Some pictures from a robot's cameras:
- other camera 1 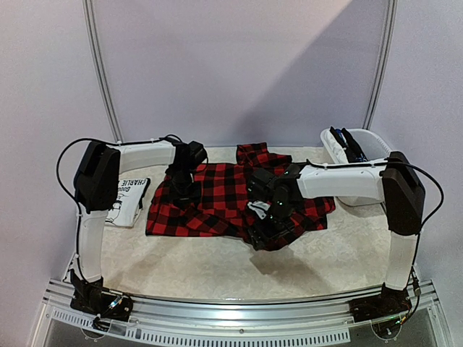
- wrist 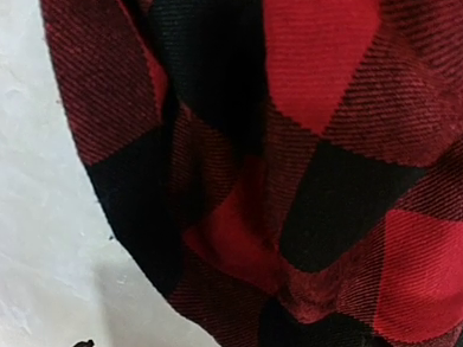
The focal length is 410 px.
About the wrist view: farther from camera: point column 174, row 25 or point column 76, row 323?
Point column 76, row 323.
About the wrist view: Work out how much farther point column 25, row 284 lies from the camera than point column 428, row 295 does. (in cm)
5.1 cm.
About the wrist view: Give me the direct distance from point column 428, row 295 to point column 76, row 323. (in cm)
12.9 cm.
